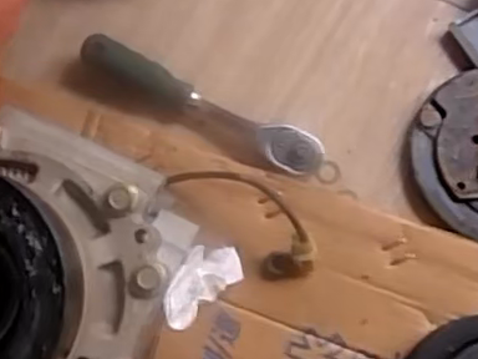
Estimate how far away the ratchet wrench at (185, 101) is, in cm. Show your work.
Edge pixels: (79, 50), (324, 167)
Real span across the line of sight ≈ 15.7 cm
Apparent span = √((324 − 79)² + (167 − 50)²) = 272 px
Focal length ≈ 740 px
Distance from the camera = focal length × real span / apparent span = 740 × 15.7 / 272 = 42.7 cm
